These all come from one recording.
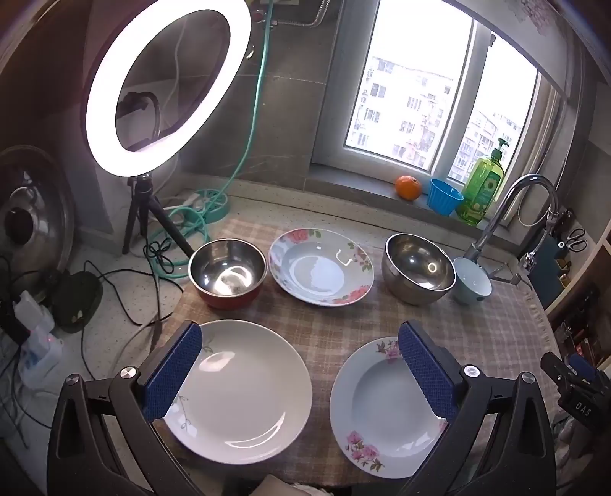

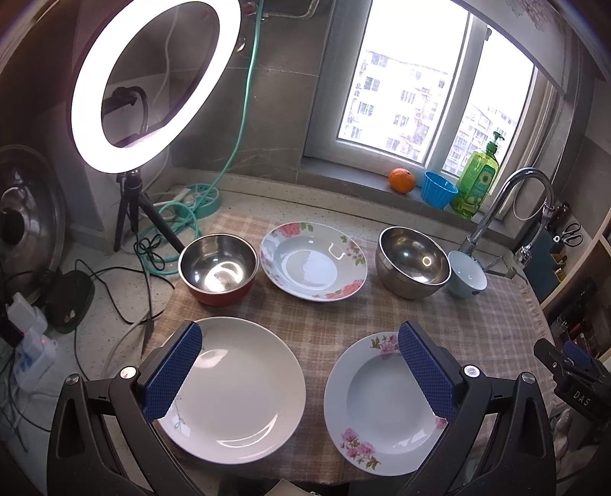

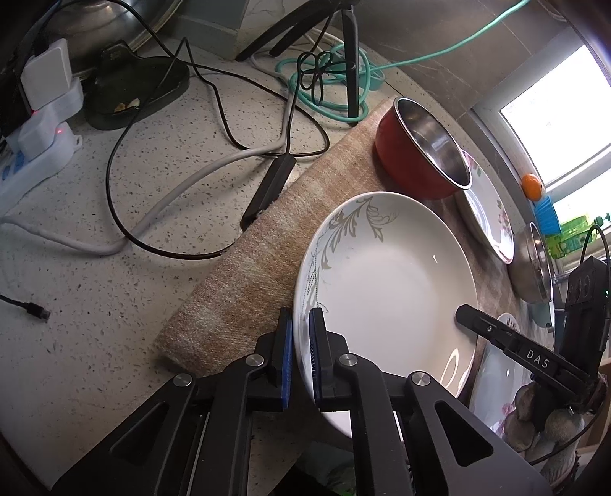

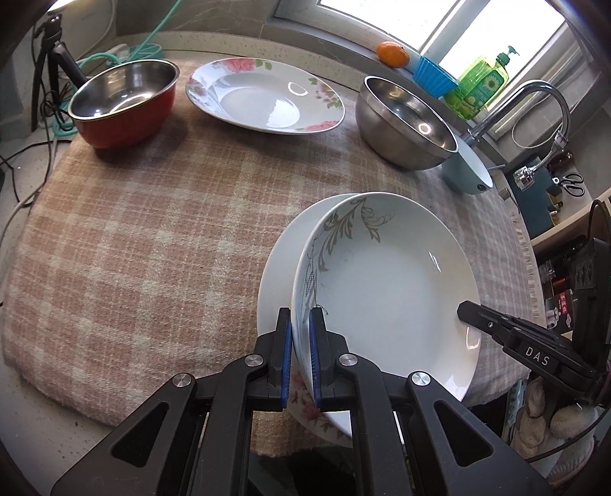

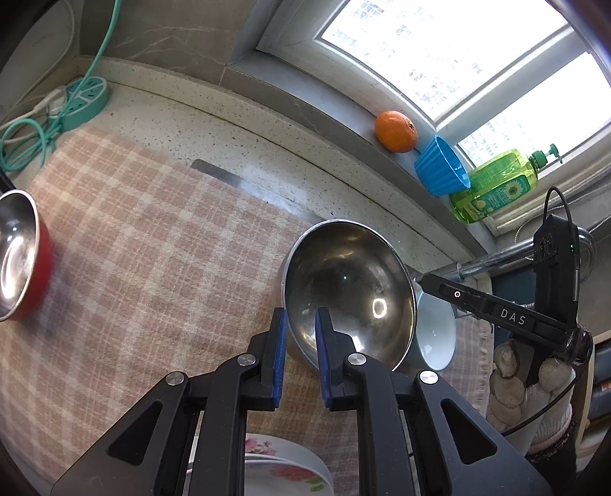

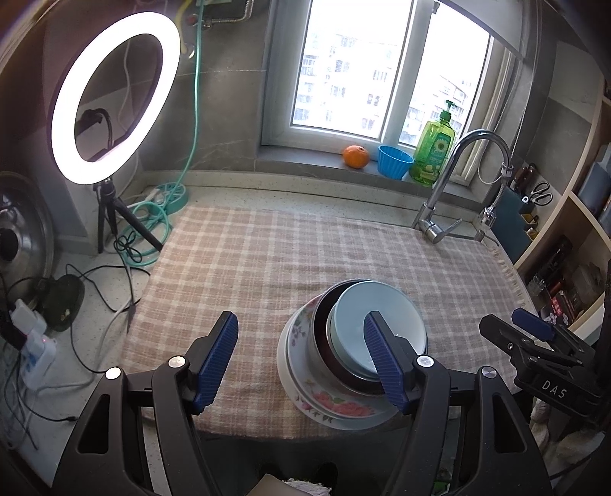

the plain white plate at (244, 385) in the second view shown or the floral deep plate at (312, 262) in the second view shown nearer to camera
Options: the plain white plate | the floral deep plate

the plain white plate

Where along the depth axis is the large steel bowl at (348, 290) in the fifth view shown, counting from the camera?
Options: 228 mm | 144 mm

228 mm

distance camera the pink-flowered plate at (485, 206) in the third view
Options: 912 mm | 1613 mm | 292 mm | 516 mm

292 mm

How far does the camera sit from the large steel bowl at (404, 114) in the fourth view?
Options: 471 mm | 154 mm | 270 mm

270 mm

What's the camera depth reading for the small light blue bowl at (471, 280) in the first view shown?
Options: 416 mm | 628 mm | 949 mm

416 mm

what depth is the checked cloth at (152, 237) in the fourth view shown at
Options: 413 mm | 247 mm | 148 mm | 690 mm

148 mm

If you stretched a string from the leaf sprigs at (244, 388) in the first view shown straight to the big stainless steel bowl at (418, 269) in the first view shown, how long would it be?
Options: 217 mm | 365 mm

365 mm

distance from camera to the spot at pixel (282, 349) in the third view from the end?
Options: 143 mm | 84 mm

84 mm

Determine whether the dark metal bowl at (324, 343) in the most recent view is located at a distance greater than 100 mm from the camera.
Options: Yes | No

Yes

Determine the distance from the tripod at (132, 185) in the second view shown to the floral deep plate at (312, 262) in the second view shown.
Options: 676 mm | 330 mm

330 mm

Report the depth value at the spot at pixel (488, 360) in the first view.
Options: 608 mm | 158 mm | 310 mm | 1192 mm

310 mm

